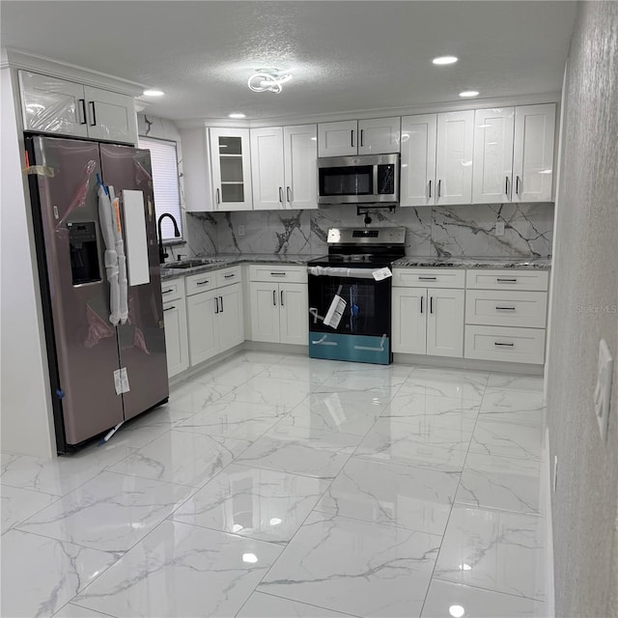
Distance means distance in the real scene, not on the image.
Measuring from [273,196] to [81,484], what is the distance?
10.8 feet

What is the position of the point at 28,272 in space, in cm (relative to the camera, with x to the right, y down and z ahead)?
(-152, -20, 295)

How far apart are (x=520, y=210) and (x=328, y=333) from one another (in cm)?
203

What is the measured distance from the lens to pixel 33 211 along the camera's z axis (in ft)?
9.54

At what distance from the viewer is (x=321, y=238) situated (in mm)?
5527

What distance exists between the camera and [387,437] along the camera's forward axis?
3.34m

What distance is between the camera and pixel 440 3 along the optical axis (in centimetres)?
233

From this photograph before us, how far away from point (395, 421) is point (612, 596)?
3056 millimetres

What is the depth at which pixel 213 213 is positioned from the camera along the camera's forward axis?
19.0ft

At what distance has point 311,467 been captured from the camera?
117 inches

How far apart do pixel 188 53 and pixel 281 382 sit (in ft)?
8.32

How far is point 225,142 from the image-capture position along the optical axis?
524 cm

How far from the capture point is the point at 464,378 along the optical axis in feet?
14.7

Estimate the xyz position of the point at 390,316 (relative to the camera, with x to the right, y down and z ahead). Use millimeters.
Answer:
(718, 64, 4777)

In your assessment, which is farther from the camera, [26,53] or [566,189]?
[26,53]

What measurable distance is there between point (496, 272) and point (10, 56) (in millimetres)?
3583

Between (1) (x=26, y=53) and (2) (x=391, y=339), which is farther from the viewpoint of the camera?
(2) (x=391, y=339)

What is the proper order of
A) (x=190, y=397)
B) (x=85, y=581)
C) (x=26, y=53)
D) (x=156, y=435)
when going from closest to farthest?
(x=85, y=581) → (x=26, y=53) → (x=156, y=435) → (x=190, y=397)

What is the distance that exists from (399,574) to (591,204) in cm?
160

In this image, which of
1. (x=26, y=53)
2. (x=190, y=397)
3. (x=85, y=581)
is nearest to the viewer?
(x=85, y=581)

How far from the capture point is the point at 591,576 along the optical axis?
0.79 m

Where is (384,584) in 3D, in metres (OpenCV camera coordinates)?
(0.28, 1.04, 2.04)

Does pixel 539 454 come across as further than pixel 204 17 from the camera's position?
Yes
